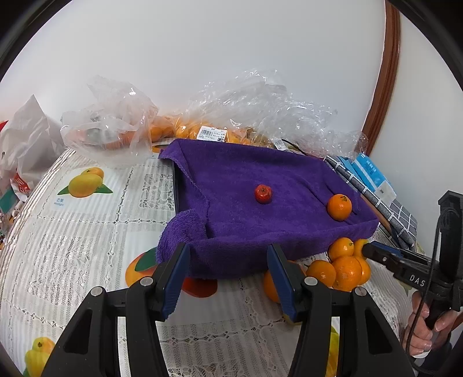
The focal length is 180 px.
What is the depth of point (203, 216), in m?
0.19
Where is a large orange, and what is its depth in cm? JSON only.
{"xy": [347, 267], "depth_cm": 14.4}
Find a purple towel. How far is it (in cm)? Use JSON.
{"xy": [229, 230], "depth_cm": 18.2}
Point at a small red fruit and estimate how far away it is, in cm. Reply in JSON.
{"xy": [262, 192], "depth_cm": 23.0}
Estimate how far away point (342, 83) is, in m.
0.42
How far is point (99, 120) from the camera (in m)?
0.21
